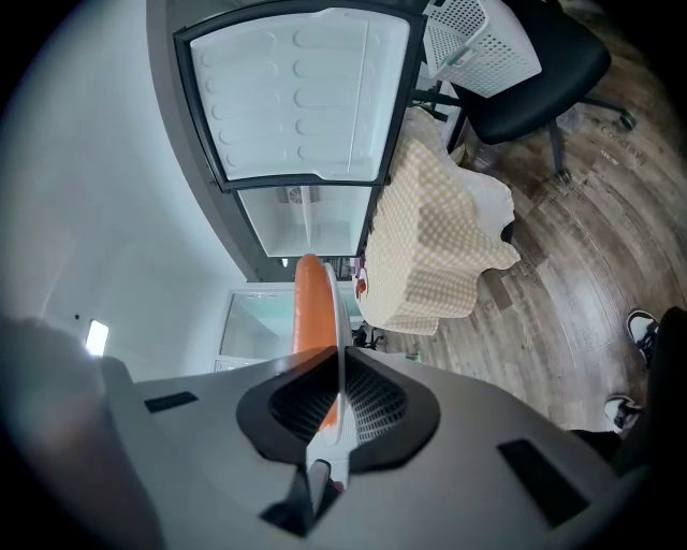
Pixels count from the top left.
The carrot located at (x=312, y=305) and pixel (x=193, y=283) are 307.5 centimeters apart.
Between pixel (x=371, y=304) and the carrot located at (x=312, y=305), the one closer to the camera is the carrot located at (x=312, y=305).
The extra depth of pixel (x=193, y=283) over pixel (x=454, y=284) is 165.2 centimeters.
